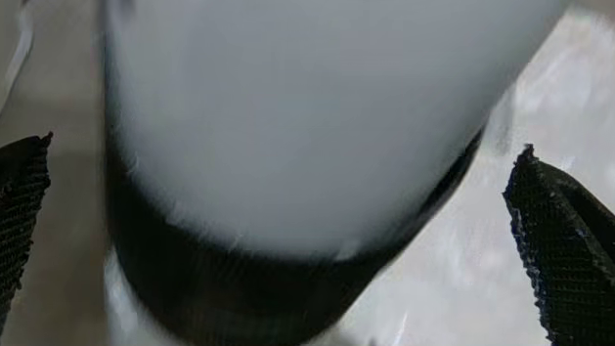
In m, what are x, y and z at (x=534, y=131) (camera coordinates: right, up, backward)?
(0.108, 0.020, -0.325)

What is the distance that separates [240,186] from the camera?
7.4 cm

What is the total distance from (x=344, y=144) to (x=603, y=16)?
1.185 ft

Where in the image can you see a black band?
[244,300]

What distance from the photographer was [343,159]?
0.071 meters

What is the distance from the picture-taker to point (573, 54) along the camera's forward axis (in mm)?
361

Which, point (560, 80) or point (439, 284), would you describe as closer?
point (439, 284)

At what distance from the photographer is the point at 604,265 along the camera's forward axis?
0.318 ft

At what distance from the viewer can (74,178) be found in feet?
0.816

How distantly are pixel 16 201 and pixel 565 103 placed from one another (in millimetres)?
302

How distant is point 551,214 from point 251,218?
0.191 feet

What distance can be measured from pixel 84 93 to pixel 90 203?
0.056m

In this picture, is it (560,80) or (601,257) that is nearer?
(601,257)

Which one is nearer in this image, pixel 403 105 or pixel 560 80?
pixel 403 105

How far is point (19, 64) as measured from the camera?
0.272m

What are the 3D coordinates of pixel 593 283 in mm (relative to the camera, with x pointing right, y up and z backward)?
(41, -16, -97)

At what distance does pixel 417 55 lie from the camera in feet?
0.211

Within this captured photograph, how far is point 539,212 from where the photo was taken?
117 millimetres
